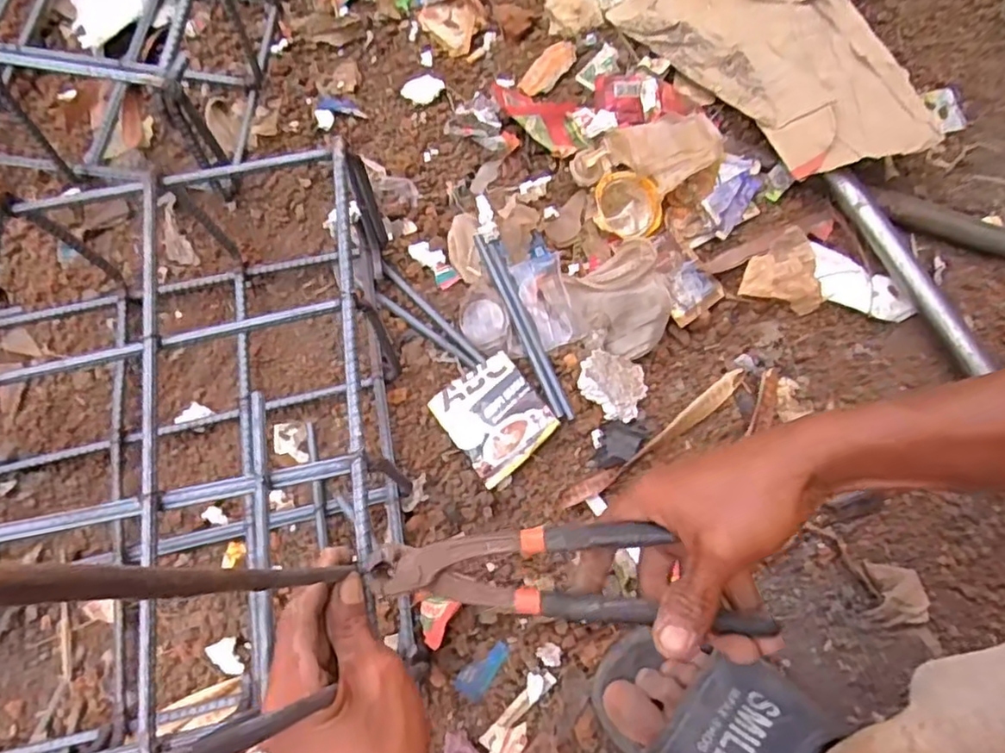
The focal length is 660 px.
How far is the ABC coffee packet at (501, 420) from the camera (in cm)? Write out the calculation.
Opposite edges: (459, 377), (524, 463)
Actual size: about 9.4 cm
Apparent size = sqrt((524 - 459)^2 + (463 - 377)^2) = 108 px
Distance from the camera = focal length * actual size / apparent size = 660 * 9.4 / 108 = 57.4 cm
